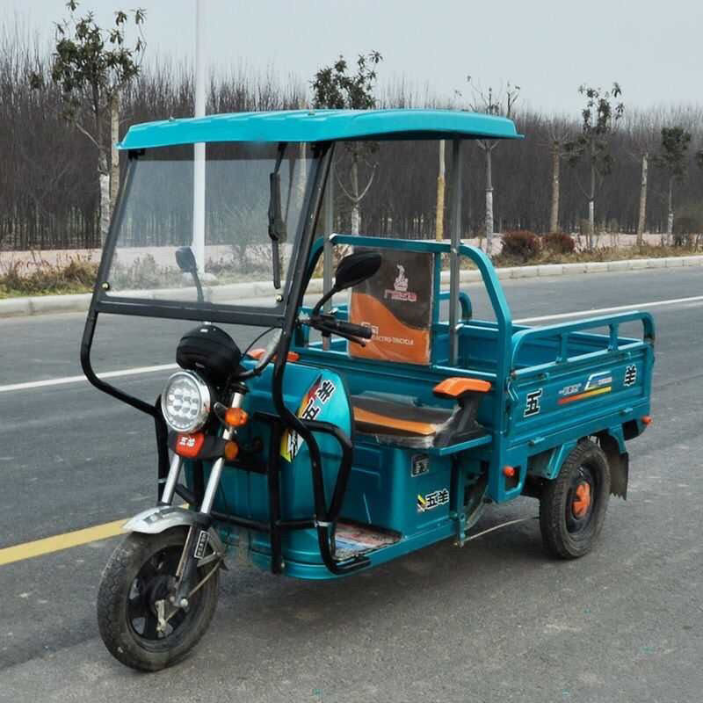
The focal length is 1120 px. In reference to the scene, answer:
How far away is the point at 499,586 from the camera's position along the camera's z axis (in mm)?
4668

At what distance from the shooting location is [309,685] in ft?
12.1

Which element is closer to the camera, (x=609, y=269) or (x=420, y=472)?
(x=420, y=472)

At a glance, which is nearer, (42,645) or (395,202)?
(42,645)

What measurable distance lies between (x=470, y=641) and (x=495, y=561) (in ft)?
3.02

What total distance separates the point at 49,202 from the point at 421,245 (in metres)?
18.8

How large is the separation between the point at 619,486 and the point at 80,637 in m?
2.68

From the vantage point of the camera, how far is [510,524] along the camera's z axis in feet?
17.4

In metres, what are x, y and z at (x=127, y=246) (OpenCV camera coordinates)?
(-0.83, -0.39, 4.13)

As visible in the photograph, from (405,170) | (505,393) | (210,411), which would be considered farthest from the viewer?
(405,170)

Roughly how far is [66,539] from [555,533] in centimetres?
220

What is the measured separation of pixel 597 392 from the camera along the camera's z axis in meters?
5.15

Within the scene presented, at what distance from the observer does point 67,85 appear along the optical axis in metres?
16.0

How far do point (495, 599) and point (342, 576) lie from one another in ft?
2.71

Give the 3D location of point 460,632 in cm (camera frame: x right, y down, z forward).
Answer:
(40, 105, 416)

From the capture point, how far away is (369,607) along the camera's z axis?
437cm

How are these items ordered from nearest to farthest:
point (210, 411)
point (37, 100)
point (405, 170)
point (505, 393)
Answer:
point (210, 411), point (505, 393), point (37, 100), point (405, 170)

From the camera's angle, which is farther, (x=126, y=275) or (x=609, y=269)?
(x=609, y=269)

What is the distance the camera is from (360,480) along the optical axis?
425 centimetres

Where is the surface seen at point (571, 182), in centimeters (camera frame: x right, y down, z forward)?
(705, -542, 3581)

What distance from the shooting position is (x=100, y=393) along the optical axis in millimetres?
8367

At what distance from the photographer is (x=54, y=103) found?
888 inches

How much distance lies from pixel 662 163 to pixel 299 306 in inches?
1112
